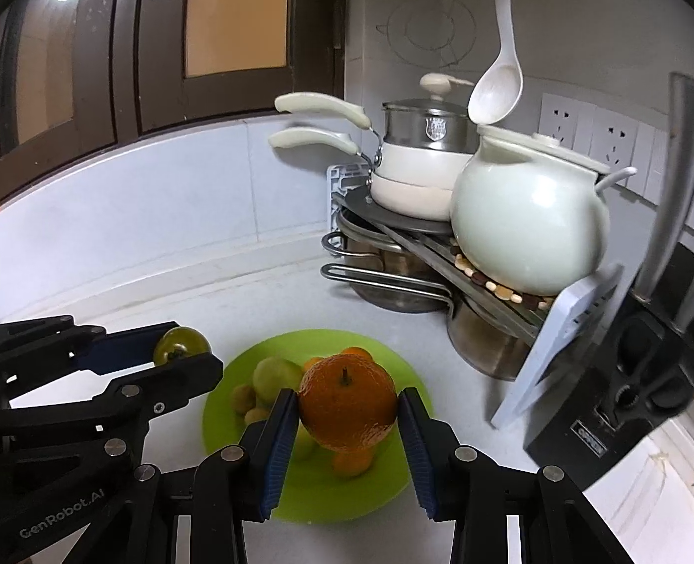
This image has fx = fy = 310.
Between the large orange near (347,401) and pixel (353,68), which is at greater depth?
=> Pixel (353,68), by depth.
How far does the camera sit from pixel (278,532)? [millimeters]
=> It's 178mm away.
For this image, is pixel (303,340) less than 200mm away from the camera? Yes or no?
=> no
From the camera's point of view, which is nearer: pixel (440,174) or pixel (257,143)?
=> Pixel (440,174) is closer to the camera.
